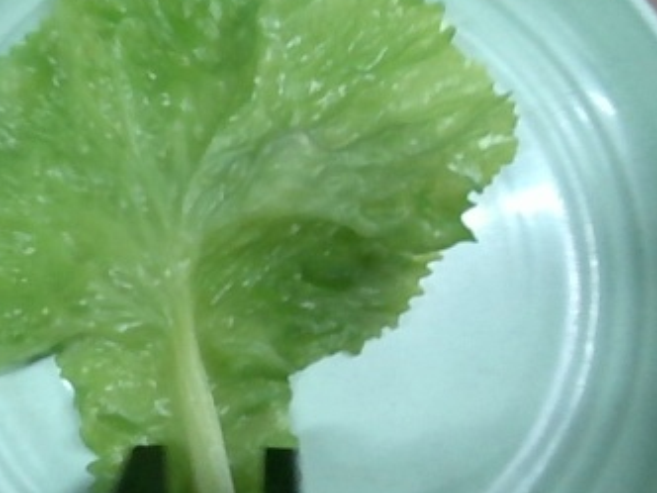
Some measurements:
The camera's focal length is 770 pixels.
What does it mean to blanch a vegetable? Boil briefly, then chill in ice water
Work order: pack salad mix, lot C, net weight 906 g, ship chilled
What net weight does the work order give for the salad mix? 906 g
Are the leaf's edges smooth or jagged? Jagged
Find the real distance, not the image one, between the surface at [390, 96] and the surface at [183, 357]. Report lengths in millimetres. 73 mm.
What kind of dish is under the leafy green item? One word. Plate
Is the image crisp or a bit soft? A bit soft and blurry
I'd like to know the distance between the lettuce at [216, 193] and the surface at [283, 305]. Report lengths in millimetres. 28 mm.
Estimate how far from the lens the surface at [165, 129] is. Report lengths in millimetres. 162 mm.
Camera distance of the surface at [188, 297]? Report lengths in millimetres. 155 mm.
